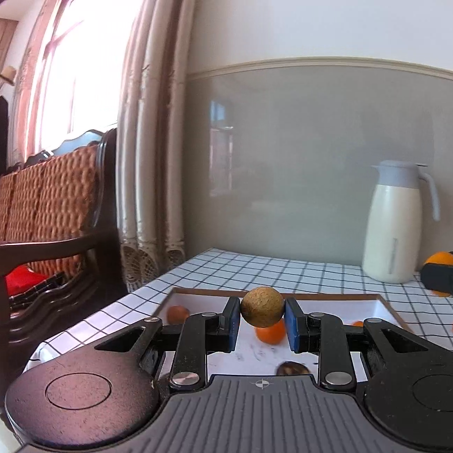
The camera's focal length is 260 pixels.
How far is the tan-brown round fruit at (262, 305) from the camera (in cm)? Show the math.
True size ~ 2.3 cm
Edge pixels: (262, 286), (262, 327)
Apparent size = 327 - 286 = 41 px
Depth = focal length * true size / apparent size = 260 * 2.3 / 41 = 14.6 cm
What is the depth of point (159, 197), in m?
0.69
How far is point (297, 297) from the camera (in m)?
0.38
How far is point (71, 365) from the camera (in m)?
0.06
